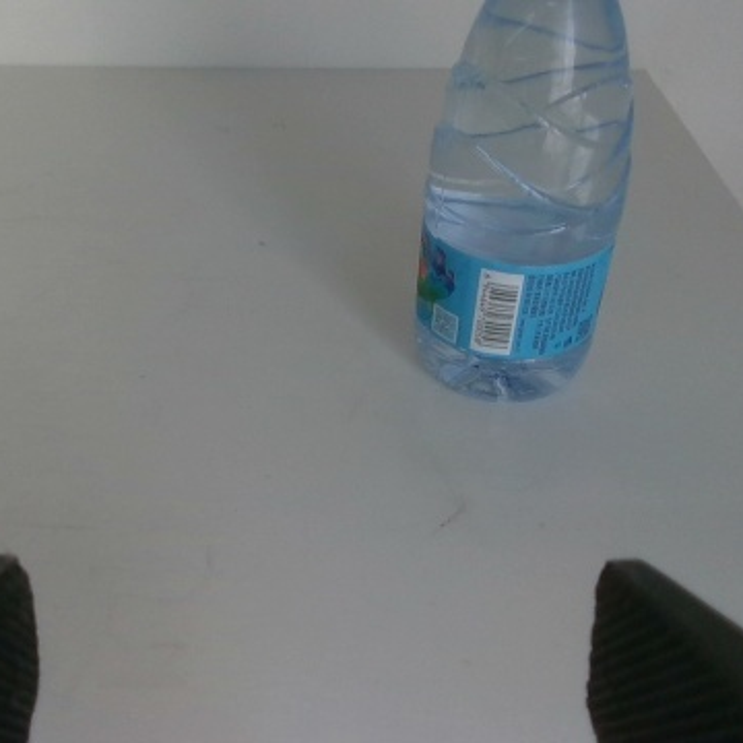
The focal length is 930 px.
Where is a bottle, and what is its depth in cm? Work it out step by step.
Position in the image: (533, 133)
Endpoints: (427, 184), (622, 208)
Size in the image = sqrt((622 - 427)^2 + (208 - 184)^2) = 196 px
Actual size ≈ 6.3 cm
Distance from the camera = focal length * actual size / size in the image = 930 * 6.3 / 196 = 29.9 cm
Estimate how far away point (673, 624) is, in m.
0.096
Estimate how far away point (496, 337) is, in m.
0.320
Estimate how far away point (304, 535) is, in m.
0.300
